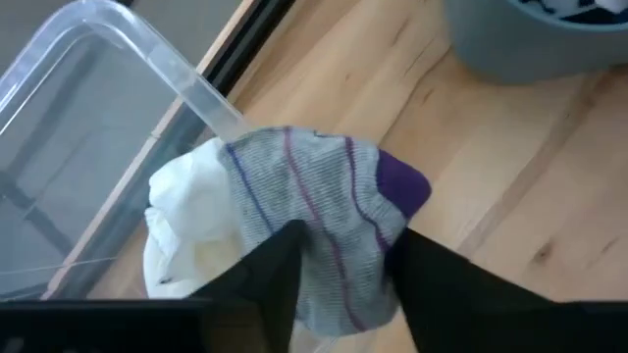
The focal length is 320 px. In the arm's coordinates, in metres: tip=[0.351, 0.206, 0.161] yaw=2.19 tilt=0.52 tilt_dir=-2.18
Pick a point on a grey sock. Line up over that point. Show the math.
Grey sock: at (314, 216)
Where the gripper would land: (345, 234)
Gap right in the picture ~ -0.009 m
Gap up in the picture ~ 0.006 m
Picture right, in the arm's axes = (cos(yaw), sin(yaw)) = (cos(2.19), sin(2.19)) = (-0.580, 0.814)
Picture up, in the arm's axes = (-sin(yaw), cos(yaw)) = (-0.814, -0.580)
Move = gap right * picture right + gap up * picture up = -0.009 * (-0.580, 0.814) + 0.006 * (-0.814, -0.580) = (0.000, -0.011) m
Goal = tip + move = (0.351, 0.206) + (0.000, -0.011) = (0.351, 0.195) m
Distance to move = sqrt(0.000**2 + (-0.011)**2) = 0.011 m
Lined up to begin with (within 0.02 m)? 0.011 < 0.02, so yes
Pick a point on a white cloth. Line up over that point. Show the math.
White cloth: at (191, 221)
Where the gripper would land: (345, 234)
Gap right in the picture ~ -0.106 m
Gap up in the picture ~ 0.006 m
Picture right, in the arm's axes = (cos(yaw), sin(yaw)) = (cos(2.19), sin(2.19)) = (-0.580, 0.814)
Picture up, in the arm's axes = (-sin(yaw), cos(yaw)) = (-0.814, -0.580)
Move = gap right * picture right + gap up * picture up = -0.106 * (-0.580, 0.814) + 0.006 * (-0.814, -0.580) = (0.057, -0.090) m
Goal = tip + move = (0.351, 0.206) + (0.057, -0.090) = (0.408, 0.116) m
Distance to move = sqrt(0.057**2 + (-0.090)**2) = 0.107 m
Lined up to begin with (within 0.02 m)? 0.107 >= 0.02, so no
